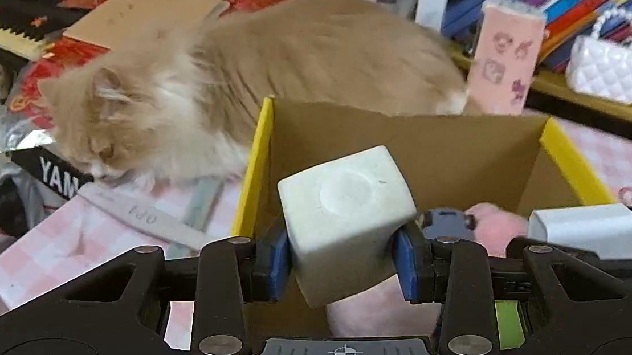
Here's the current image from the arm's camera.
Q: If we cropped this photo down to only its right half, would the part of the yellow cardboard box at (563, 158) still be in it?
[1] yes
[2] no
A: [1]
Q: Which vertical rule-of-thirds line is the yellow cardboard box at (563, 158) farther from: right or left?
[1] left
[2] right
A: [1]
